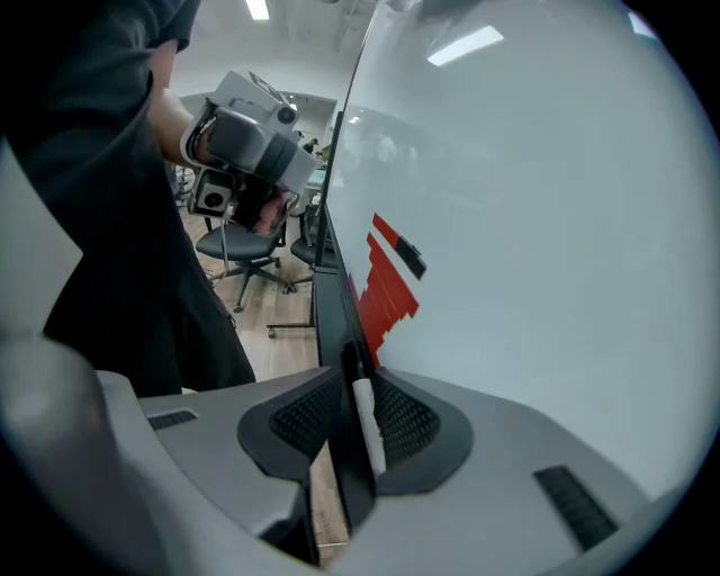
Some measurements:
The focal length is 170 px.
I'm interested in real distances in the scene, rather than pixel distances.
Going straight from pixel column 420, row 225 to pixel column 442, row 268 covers 3.3 cm.
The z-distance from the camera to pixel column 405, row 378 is 8.7 cm.
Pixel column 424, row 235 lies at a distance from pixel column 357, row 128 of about 30.2 cm.
